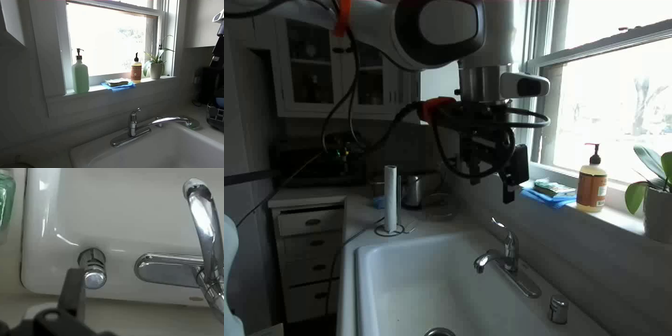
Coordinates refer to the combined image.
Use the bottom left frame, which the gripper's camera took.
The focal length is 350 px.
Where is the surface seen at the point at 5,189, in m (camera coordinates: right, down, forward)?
(-0.141, -0.084, 0.471)

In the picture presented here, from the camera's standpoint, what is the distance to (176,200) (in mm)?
674

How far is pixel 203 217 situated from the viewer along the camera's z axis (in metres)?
0.38

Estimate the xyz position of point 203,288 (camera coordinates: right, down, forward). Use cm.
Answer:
(14.9, 6.0, 57.7)

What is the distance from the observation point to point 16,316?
0.58 metres

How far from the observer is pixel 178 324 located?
0.64m

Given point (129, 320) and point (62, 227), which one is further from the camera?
point (129, 320)

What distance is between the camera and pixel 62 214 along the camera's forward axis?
533 millimetres

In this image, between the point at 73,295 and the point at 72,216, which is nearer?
the point at 73,295

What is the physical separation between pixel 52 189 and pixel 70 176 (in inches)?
6.27

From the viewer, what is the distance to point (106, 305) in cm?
63.3

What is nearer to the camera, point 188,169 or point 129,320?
point 129,320

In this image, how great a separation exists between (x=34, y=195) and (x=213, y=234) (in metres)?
0.26

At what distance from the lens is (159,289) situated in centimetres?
62.8

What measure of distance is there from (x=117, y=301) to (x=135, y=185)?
22.2cm

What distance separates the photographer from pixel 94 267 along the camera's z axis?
533 millimetres

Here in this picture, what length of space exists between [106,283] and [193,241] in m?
0.16
